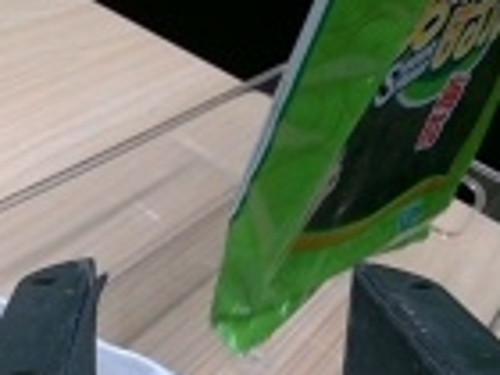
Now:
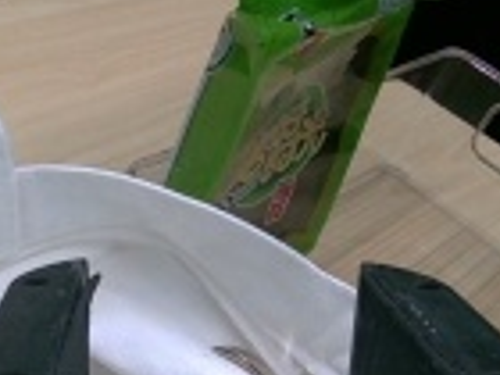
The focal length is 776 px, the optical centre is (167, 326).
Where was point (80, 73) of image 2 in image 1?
out of view
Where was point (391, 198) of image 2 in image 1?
hidden
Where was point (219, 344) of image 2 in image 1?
out of view
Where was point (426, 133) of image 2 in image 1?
hidden
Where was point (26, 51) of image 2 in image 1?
out of view
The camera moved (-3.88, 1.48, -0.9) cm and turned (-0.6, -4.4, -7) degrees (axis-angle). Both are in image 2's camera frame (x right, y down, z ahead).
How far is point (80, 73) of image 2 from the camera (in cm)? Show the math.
In image 1: out of view, so can't triangulate
Depth by eye ≈ 42.6 cm
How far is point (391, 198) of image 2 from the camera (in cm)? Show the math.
In image 1: hidden, so can't triangulate
Depth by eye ≈ 43.4 cm
